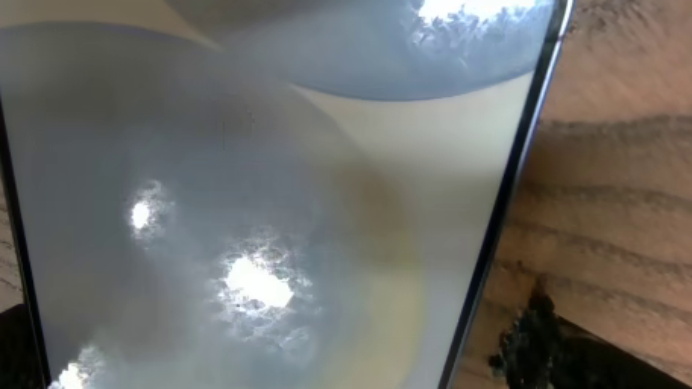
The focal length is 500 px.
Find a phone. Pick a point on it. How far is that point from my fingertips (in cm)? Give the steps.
Where the fingertips would meet: at (284, 333), depth: about 9.5 cm
Phone: at (258, 158), depth: about 7.4 cm
Forward = object depth - fingertip depth = 7.4 - 9.5 = -2.1 cm
Right of the fingertips: about -0.4 cm
Down from the fingertips: about -3.4 cm
Straight-line distance = sqrt(forward^2 + right^2 + down^2) = sqrt((-2.1)^2 + (-0.4)^2 + (-3.4)^2) = 4.0 cm
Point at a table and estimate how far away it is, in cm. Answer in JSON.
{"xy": [668, 204], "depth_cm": 8.2}
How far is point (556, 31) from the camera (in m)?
0.067
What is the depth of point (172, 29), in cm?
6.6
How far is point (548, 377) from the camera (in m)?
0.088
